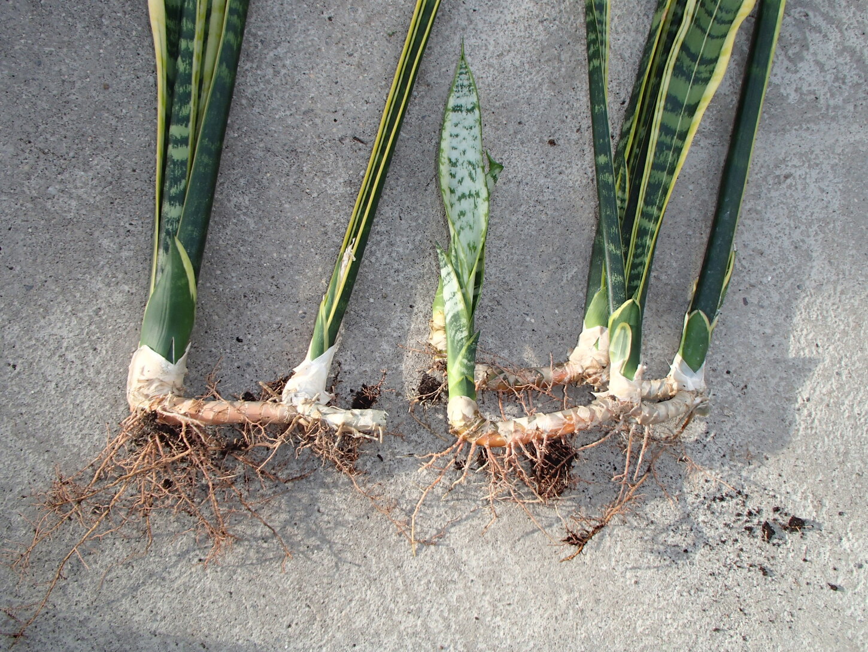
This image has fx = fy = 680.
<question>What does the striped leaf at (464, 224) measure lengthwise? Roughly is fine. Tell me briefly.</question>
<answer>Looks like 215 mm.</answer>
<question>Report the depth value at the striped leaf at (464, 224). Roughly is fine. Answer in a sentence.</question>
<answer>That's 426 mm.</answer>
